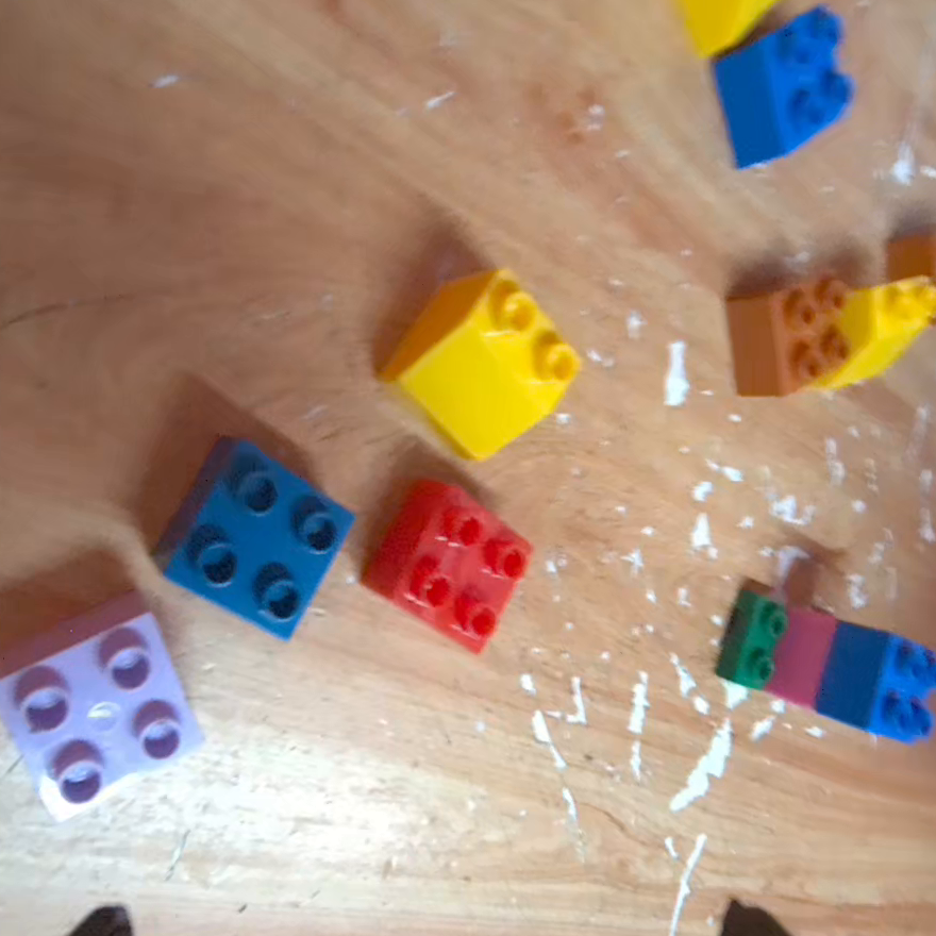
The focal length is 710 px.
Prompt: Which way would a fan aimed from the lilac brick at 96,709 at the dark blue brick at 257,538 push the air, right or left as seen by the camera?
A) left B) right
Response: B

Prompt: If a robot sorting these two by position mixed up its rule and ordered them left-to-right instead of right-to-left, which comes first, the lilac brick at 96,709 or the dark blue brick at 257,538?
A) the dark blue brick B) the lilac brick
Response: B

